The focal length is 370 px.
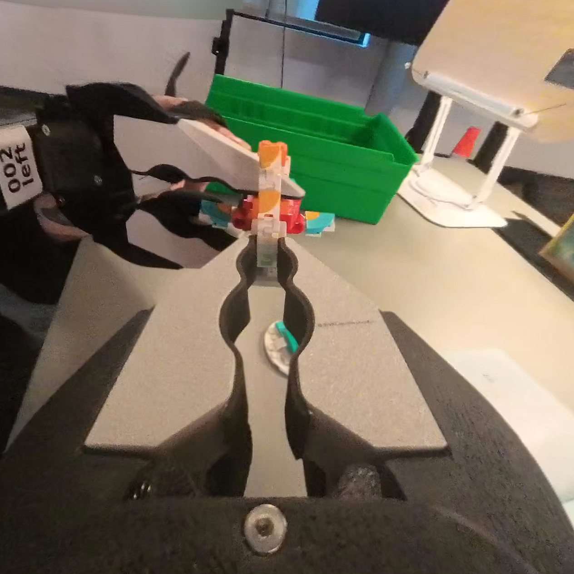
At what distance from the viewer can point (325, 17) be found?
1.298m

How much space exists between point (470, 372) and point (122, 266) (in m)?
0.330

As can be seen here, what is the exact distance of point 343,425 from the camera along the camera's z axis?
69mm

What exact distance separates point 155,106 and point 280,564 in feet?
0.569

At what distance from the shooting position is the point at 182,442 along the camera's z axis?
0.065 m

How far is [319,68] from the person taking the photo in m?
2.712

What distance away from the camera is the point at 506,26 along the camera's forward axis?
20.91 inches

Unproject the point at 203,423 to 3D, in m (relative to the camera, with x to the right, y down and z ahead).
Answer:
(-0.016, 0.025, 0.068)

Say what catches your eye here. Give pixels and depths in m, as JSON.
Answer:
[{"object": "tilted pale wooden board", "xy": [569, 18], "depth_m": 0.470}, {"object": "green bin", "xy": [309, 150], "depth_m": 0.436}, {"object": "model", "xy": [269, 206], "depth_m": 0.131}, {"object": "white stand", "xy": [456, 210], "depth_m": 0.620}]

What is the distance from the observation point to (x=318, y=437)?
2.82 inches

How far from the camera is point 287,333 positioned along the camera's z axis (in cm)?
30.7

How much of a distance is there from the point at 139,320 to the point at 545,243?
0.688 metres

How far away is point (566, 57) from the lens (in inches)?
18.40

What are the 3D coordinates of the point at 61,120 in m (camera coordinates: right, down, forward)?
(-0.120, -0.088, 0.184)

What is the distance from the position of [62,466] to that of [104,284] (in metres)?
0.280
